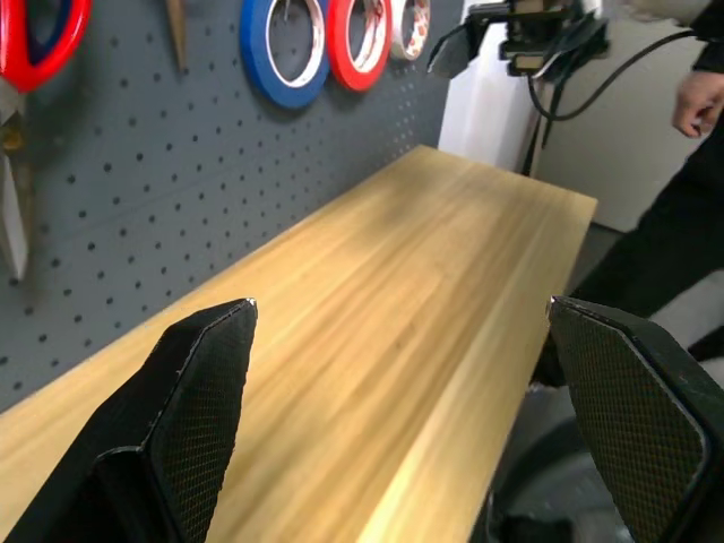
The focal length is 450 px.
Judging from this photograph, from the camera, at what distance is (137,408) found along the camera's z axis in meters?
0.063

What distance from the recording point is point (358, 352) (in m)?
0.353

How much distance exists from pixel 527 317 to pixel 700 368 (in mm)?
353

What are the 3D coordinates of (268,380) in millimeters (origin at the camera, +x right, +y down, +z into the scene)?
(-66, 77, 323)

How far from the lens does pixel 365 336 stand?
0.368 m

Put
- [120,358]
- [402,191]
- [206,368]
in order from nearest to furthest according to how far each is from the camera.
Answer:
[206,368] → [120,358] → [402,191]

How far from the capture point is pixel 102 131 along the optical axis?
0.897ft

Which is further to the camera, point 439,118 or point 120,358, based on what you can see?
point 439,118

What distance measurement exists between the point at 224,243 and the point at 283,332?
109 mm

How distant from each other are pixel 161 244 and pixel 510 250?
0.355 m

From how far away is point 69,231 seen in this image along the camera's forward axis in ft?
0.924

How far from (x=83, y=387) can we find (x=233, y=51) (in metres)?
0.268

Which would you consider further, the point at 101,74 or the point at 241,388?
the point at 101,74

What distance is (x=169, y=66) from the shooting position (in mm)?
297

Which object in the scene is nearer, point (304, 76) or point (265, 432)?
point (265, 432)

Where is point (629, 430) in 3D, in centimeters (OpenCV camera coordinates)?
(4.4, 2.6, 7.2)

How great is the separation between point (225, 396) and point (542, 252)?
476mm

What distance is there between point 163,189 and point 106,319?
0.348 feet

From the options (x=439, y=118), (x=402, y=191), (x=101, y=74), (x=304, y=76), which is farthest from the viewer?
(x=439, y=118)

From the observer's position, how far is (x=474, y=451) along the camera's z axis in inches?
11.55

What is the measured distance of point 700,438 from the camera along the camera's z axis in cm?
5.8

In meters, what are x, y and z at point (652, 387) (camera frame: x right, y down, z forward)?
(0.045, 0.017, 0.067)

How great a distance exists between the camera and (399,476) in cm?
27.5
